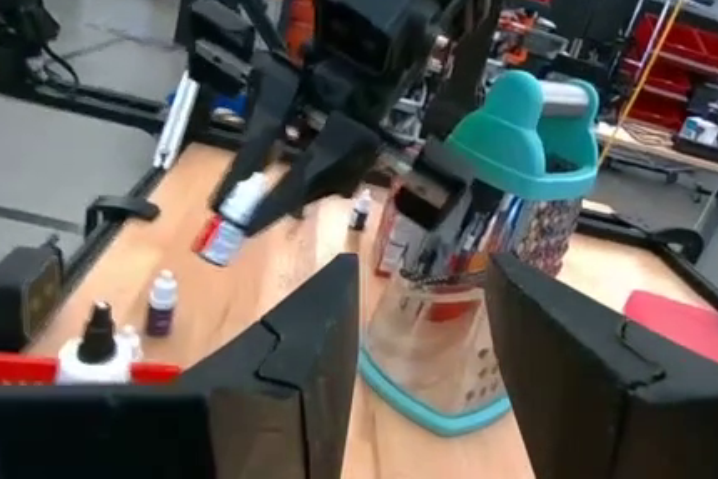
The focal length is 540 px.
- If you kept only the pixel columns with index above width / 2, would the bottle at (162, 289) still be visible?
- No
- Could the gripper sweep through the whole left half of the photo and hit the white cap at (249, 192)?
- Yes
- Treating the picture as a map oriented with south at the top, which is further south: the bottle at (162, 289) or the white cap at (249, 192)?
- The white cap
